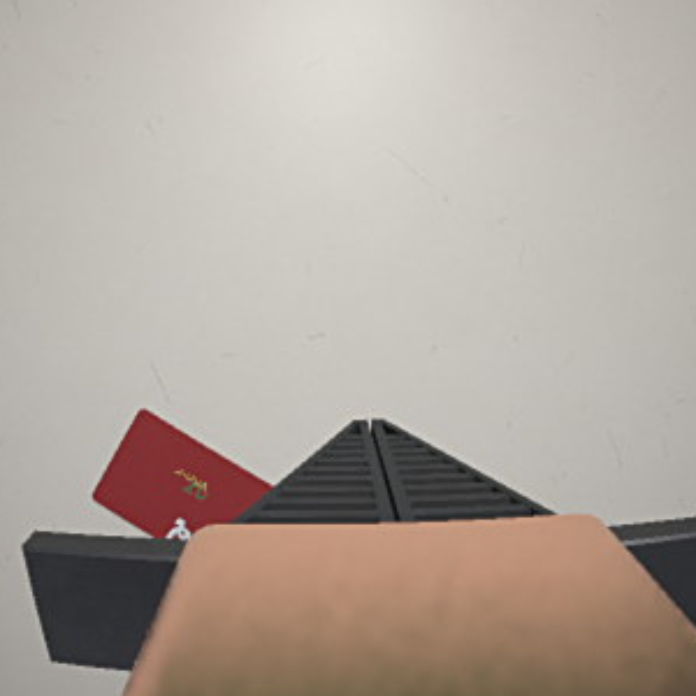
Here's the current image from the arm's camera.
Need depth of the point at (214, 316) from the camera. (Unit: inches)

Around 11.3 inches

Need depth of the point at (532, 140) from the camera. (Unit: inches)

Around 12.3 inches

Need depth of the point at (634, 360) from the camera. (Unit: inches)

Around 12.5 inches

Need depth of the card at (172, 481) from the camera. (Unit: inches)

Around 11.1 inches

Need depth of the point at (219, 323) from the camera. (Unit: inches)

Around 11.3 inches

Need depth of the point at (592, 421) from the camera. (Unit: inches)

Around 12.3 inches

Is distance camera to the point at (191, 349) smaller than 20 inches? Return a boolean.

True

